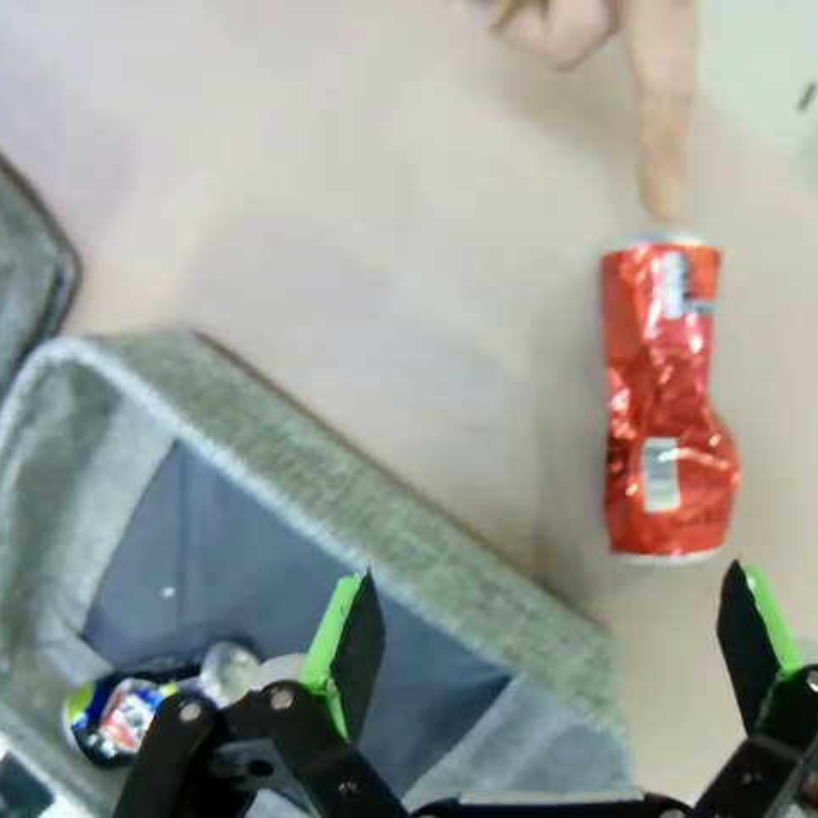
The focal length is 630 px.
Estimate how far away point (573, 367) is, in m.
0.277
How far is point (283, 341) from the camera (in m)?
0.277
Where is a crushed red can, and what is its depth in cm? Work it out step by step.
Location: (670, 469)
Endpoints: (666, 235), (673, 561)
Apparent span = √((673 − 666)² + (561 − 235)²) = 326 px
Actual span ≈ 12.5 cm
Depth = focal length × actual span / apparent span = 630 × 12.5 / 326 = 24.2 cm
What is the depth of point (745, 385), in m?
0.277
